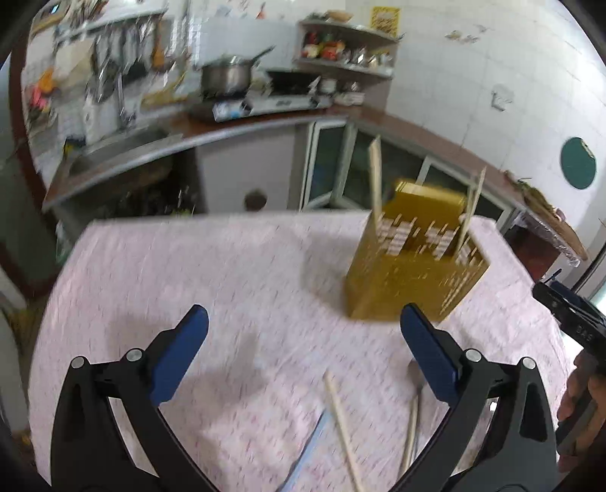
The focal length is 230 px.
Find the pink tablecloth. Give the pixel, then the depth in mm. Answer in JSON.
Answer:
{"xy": [235, 273], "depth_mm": 330}

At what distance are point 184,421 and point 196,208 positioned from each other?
100.8 centimetres

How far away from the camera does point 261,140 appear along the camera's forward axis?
102.0 centimetres

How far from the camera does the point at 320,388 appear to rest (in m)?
0.23

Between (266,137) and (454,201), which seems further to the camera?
(266,137)

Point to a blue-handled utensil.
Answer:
(306, 450)

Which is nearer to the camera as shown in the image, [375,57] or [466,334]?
[466,334]

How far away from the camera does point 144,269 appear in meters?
0.31

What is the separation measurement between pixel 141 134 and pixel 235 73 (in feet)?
1.61

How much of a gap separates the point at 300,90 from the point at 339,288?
1.21m

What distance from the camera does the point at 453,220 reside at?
267mm

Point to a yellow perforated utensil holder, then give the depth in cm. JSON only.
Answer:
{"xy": [414, 260], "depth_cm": 21.4}

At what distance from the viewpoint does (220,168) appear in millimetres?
942

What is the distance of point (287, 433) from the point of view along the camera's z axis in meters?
0.18

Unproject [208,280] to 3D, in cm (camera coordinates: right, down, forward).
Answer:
(-13.4, 5.6, 31.3)

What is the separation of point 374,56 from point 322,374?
185.6 cm

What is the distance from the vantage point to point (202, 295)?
11.59 inches

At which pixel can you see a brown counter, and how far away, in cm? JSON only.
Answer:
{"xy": [416, 132], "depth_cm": 122.9}

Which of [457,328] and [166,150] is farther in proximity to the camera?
[166,150]

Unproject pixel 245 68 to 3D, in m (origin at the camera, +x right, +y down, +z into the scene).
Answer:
(-0.256, -0.777, 0.820)

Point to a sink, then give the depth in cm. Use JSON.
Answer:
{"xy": [113, 148], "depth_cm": 67.2}

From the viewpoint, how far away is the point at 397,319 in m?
0.29

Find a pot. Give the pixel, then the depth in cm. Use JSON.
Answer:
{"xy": [227, 76], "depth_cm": 79.9}
